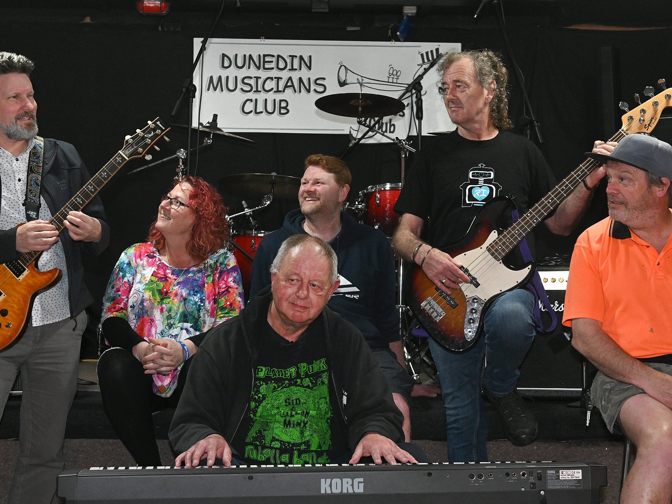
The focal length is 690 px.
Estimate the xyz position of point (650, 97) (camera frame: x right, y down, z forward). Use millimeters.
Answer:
(1653, -814, 3598)

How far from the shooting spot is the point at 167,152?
544 cm

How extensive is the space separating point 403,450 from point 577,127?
13.2 feet

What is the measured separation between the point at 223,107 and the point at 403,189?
231cm

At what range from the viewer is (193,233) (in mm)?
3367

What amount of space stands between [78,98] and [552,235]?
3.83 m

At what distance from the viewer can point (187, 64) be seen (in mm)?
5458

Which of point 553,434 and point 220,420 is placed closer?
point 220,420

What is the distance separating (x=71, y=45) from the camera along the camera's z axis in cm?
543

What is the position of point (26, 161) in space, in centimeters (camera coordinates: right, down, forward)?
(-141, -41, 319)

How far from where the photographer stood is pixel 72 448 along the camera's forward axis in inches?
135

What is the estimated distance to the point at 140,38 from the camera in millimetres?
5478

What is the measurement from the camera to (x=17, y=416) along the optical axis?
339 centimetres

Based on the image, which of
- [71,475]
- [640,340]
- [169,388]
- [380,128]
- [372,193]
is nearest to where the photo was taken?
[71,475]

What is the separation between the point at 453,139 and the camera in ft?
11.3

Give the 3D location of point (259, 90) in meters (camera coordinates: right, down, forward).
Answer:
(-0.58, -1.24, 5.31)

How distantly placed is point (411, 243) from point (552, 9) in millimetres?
3264

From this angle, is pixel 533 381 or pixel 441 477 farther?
pixel 533 381

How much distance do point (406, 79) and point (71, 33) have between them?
104 inches

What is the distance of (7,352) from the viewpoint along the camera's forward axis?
2.95 m

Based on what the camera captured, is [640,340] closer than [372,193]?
Yes

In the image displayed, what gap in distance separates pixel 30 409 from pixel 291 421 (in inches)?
52.0

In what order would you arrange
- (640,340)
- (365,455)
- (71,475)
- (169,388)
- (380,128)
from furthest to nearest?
(380,128) → (169,388) → (640,340) → (365,455) → (71,475)
